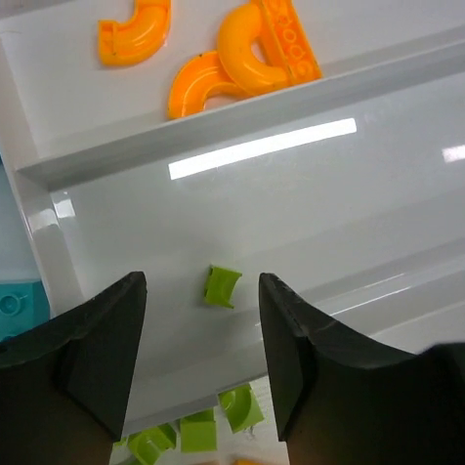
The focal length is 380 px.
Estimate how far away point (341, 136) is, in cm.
18.3
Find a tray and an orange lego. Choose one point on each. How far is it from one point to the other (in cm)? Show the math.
Tray: pixel (379, 192), depth: about 18.5 cm
Orange lego: pixel (127, 43), depth: about 16.8 cm
Difference across the image: about 13.5 cm
Depth difference = 18.5 - 16.8 = 1.7 cm
Distance = sqrt(difference across the image^2 + depth difference^2) = sqrt(13.5^2 + 1.7^2) = 13.6 cm
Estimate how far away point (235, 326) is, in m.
0.179
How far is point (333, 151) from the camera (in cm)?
18.3
